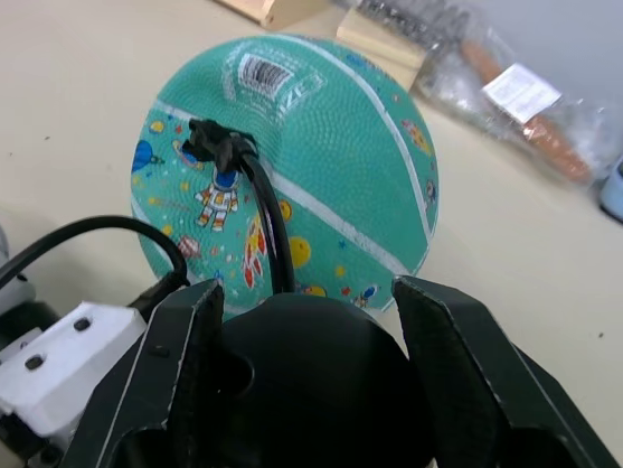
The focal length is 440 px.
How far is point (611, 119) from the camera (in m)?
0.49
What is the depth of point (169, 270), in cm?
20.4
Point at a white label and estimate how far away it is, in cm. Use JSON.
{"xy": [519, 92], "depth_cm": 46.6}
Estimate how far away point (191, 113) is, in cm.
22.1
